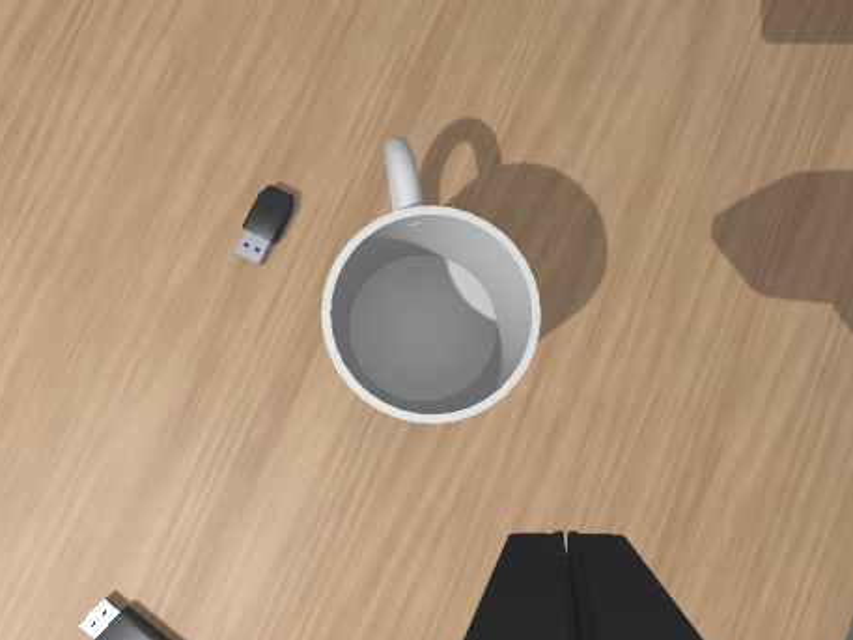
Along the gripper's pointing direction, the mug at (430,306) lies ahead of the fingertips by 20 cm.
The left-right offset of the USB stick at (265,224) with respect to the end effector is 12 cm left.
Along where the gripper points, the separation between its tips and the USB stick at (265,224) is 20 cm.
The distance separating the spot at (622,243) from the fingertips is 24 cm.
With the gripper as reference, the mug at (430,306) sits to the left.
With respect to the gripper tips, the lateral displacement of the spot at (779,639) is 13 cm right.
